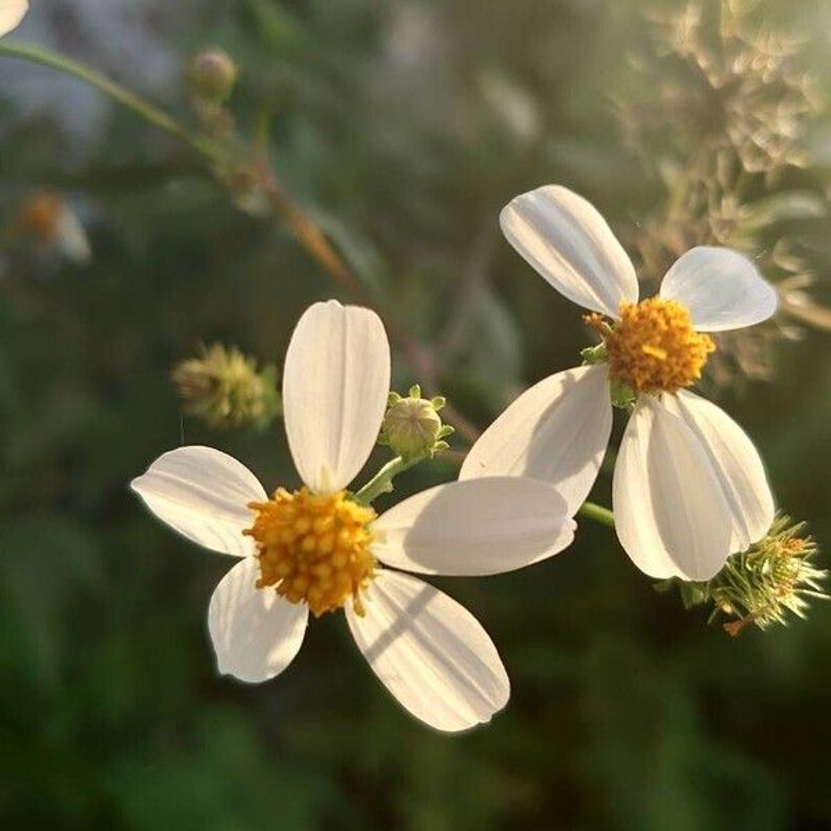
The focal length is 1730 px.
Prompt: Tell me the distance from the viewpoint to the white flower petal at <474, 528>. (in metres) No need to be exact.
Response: about 0.11 m

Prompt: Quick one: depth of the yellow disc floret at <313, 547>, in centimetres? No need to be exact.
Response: about 12 cm

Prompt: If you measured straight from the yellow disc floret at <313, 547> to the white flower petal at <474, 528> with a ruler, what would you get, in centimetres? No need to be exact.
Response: about 1 cm

